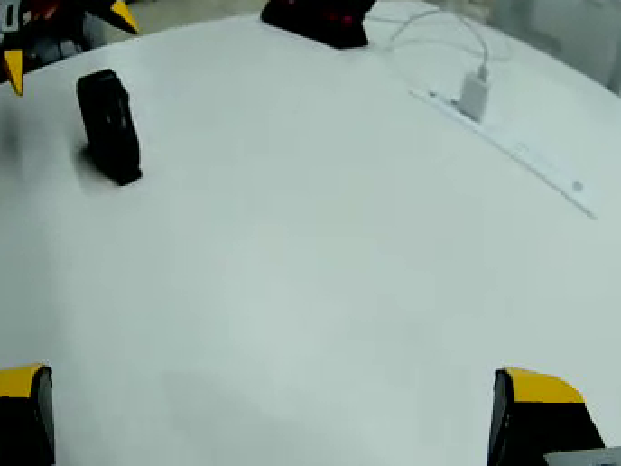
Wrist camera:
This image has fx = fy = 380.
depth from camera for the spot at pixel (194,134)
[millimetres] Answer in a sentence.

The spot at pixel (194,134) lies at roughly 366 millimetres from the camera.

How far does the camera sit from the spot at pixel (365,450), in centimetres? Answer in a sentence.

Looking through the camera, the spot at pixel (365,450) is about 19 centimetres away.

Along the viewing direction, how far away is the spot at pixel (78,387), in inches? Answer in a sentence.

Looking through the camera, the spot at pixel (78,387) is about 7 inches away.

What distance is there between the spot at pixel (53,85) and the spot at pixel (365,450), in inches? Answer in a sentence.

The estimated distance from the spot at pixel (365,450) to the spot at pixel (53,85) is 23 inches.

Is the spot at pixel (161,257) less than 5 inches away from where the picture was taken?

No.

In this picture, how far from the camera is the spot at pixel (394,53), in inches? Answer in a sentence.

From the viewpoint of this photo, the spot at pixel (394,53) is 22 inches away.

